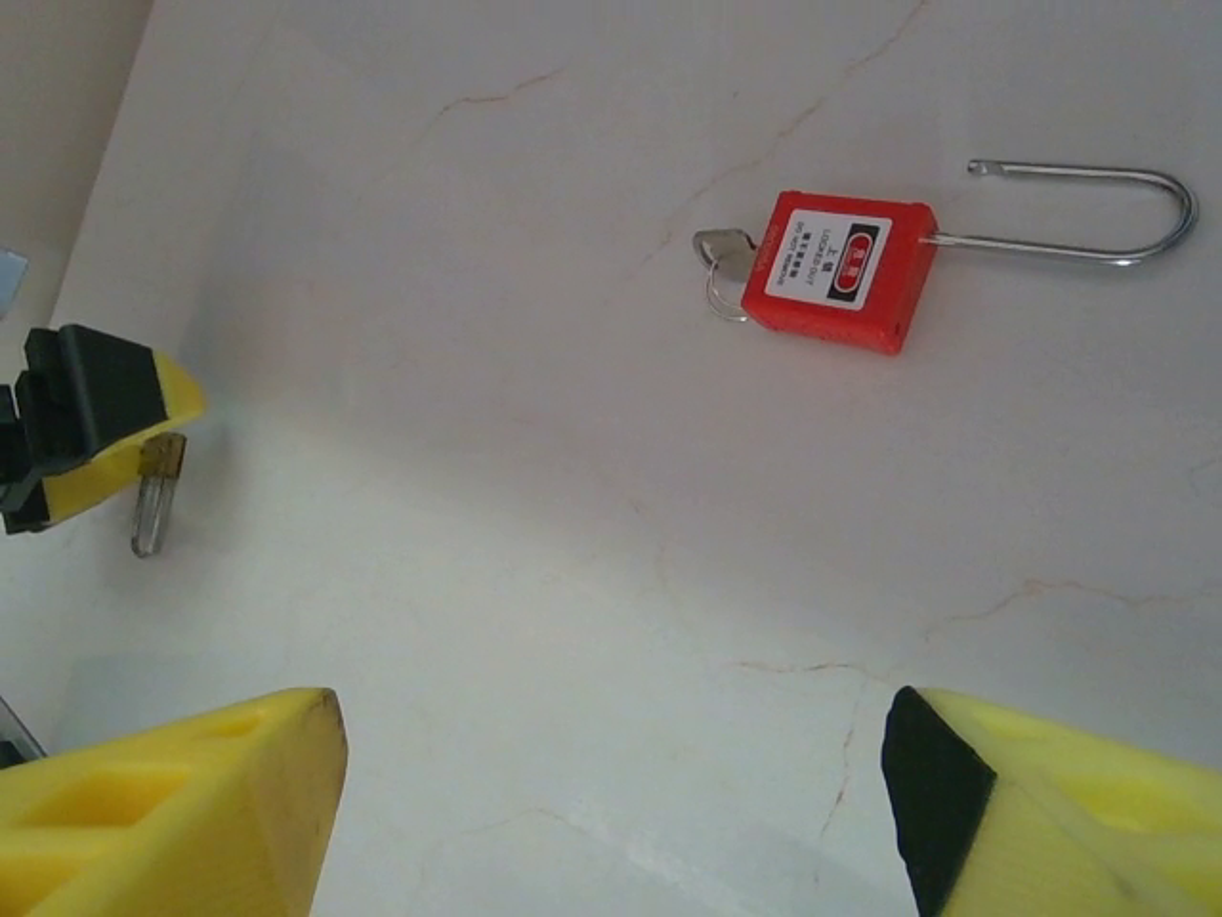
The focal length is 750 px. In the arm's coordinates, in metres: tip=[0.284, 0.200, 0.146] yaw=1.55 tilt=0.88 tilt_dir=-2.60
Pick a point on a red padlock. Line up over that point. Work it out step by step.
Red padlock: at (841, 268)
Where the gripper would land: (879, 684)
Offset right in the picture ≈ 0.003 m
Offset up in the picture ≈ 0.113 m
Picture right, in the arm's axes = (cos(yaw), sin(yaw)) = (cos(1.55), sin(1.55)) = (0.021, 1.000)
Picture up, in the arm's axes = (-sin(yaw), cos(yaw)) = (-1.000, 0.021)
Move = offset right * picture right + offset up * picture up = 0.003 * (0.021, 1.000) + 0.113 * (-1.000, 0.021) = (-0.113, 0.005) m
New position = tip + move = (0.284, 0.200) + (-0.113, 0.005) = (0.171, 0.205) m
Distance to move = sqrt((-0.113)^2 + 0.005^2) = 0.113 m
Lined up already (within 0.02 m)? 0.113 >= 0.02, so no
